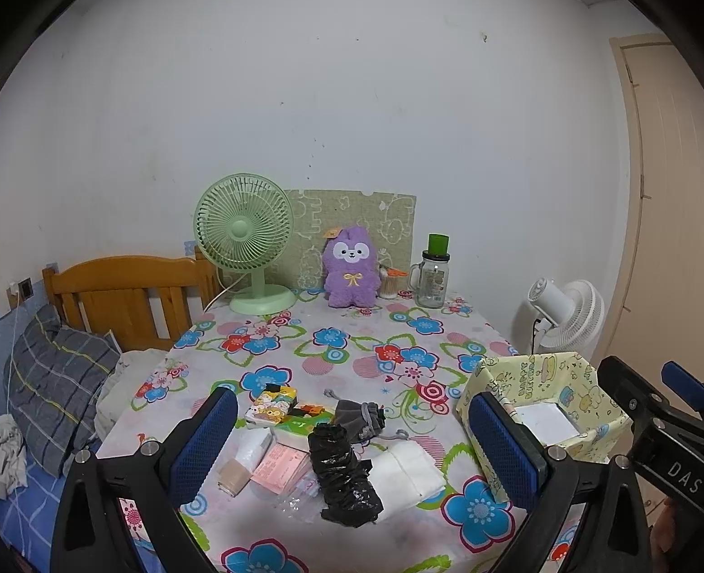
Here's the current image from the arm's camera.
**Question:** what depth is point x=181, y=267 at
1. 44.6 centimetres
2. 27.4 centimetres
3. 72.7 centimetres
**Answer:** 3

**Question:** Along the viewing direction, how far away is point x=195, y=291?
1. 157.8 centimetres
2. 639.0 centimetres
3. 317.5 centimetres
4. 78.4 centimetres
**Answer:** 4

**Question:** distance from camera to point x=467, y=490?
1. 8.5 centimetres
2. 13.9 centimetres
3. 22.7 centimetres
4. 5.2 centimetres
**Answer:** 3

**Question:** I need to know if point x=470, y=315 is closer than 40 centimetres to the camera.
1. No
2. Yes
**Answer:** 1

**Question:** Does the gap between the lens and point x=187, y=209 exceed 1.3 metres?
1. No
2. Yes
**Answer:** 1

